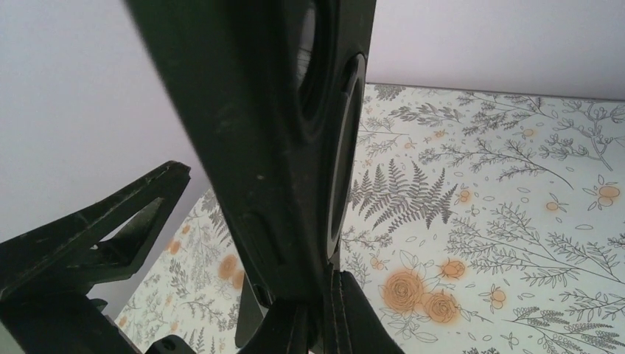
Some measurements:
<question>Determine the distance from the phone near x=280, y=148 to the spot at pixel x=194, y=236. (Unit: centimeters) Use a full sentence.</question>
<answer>A straight line from the phone near x=280, y=148 to the spot at pixel x=194, y=236 would be 60.3 centimeters long.</answer>
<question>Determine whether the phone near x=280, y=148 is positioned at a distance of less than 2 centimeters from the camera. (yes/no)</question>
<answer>no</answer>
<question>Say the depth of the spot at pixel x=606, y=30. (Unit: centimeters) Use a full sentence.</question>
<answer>The spot at pixel x=606, y=30 is at a depth of 26.5 centimeters.</answer>
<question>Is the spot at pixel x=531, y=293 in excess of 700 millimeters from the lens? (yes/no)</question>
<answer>no</answer>
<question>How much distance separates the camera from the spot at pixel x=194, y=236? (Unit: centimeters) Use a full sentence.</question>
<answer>Along the camera's viewing axis, the spot at pixel x=194, y=236 is 60.1 centimeters out.</answer>
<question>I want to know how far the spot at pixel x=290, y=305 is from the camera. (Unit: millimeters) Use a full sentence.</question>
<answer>Relative to the camera, the spot at pixel x=290, y=305 sits at a depth of 73 millimeters.</answer>
